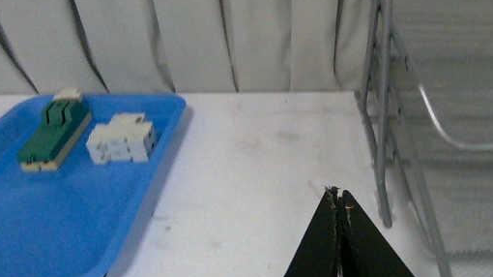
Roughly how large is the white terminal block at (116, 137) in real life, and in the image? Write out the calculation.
Actual size ≈ 8.7 cm
Edge pixels: (87, 140), (156, 135)
Size in the image = sqrt((156 - 87)^2 + (140 - 135)^2) = 69 px
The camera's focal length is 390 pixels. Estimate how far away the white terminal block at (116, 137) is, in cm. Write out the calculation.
Distance = focal length * actual size / size in the image = 390 * 8.7 / 69 = 49.2 cm
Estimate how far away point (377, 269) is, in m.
0.070
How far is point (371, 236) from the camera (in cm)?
7.9
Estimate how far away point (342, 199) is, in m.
0.093
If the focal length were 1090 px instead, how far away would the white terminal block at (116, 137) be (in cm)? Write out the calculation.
Distance = focal length * actual size / size in the image = 1090 * 8.7 / 69 = 137.4 cm
